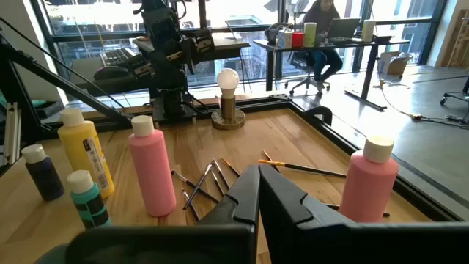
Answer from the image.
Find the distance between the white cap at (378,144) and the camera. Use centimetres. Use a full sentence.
The distance from the camera to the white cap at (378,144) is 24.9 centimetres.
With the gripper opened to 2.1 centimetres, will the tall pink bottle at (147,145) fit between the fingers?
no
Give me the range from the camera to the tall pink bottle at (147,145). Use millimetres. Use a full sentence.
In this image, the depth of the tall pink bottle at (147,145) is roughly 320 millimetres.
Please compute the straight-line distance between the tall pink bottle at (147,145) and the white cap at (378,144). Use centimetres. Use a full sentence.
The distance of the tall pink bottle at (147,145) from the white cap at (378,144) is about 28.0 centimetres.
